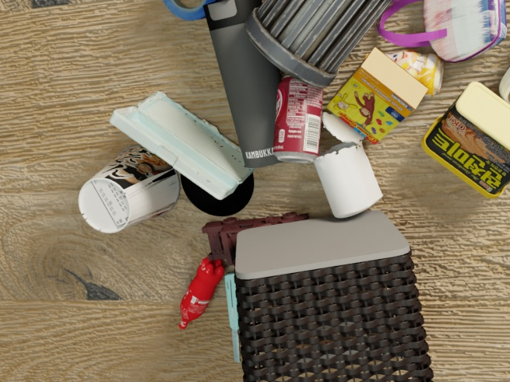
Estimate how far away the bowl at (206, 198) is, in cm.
110.0
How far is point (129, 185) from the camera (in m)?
1.038
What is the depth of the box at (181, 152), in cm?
104.6
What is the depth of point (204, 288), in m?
1.145
